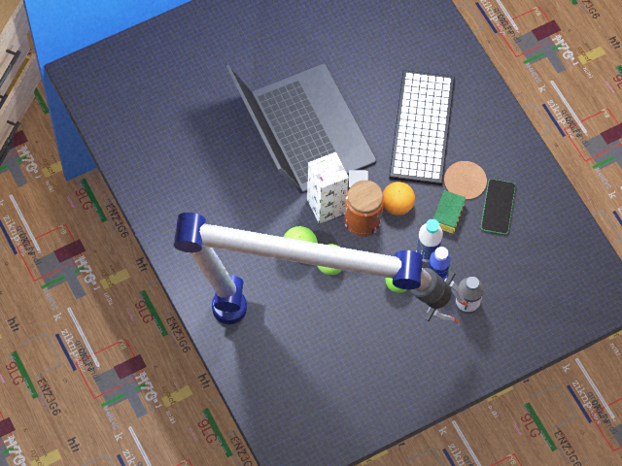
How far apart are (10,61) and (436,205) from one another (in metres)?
1.154

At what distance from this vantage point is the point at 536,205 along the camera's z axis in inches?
175.57

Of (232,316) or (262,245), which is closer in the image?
(262,245)

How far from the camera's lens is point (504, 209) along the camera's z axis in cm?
444.4

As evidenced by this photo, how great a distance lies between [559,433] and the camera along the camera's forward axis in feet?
16.095

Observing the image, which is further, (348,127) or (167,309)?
(167,309)

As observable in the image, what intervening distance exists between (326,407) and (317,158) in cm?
63.6

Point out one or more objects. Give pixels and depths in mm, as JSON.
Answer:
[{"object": "phone", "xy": [498, 207], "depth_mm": 4446}, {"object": "sponge", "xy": [449, 211], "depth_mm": 4406}]

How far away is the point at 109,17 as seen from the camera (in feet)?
14.956

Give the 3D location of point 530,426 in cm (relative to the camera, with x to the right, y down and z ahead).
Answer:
(58.6, 51.9, 491.2)

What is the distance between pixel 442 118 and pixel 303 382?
0.766 metres

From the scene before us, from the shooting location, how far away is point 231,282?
4.185 m

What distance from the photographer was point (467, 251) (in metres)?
4.404

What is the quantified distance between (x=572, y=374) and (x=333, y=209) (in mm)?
986

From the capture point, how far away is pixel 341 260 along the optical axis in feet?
13.046

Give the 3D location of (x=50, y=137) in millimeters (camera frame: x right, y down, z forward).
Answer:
(-745, -273, 5245)

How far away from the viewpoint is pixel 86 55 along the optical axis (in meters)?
4.608
